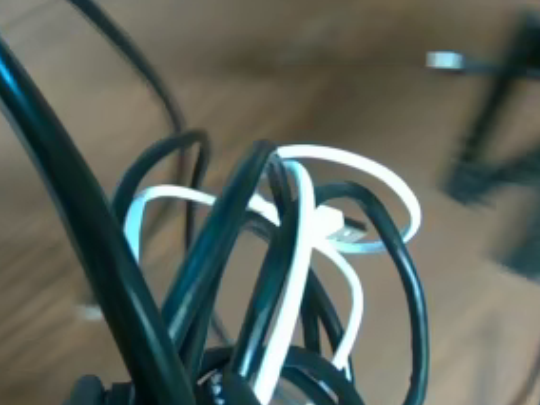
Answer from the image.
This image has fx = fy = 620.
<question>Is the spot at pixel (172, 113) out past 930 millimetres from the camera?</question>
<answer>nope</answer>
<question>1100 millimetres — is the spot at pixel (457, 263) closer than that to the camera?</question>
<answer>yep</answer>
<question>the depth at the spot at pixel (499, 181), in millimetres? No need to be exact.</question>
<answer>about 264 millimetres</answer>
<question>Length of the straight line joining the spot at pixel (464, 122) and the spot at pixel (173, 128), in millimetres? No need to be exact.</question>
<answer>about 217 millimetres</answer>
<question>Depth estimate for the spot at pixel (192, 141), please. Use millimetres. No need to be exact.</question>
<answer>about 444 millimetres</answer>
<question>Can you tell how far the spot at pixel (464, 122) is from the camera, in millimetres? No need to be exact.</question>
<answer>about 490 millimetres</answer>
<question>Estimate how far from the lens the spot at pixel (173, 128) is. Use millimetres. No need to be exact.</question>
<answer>about 451 millimetres</answer>
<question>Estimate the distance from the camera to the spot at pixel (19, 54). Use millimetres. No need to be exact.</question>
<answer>about 465 millimetres</answer>
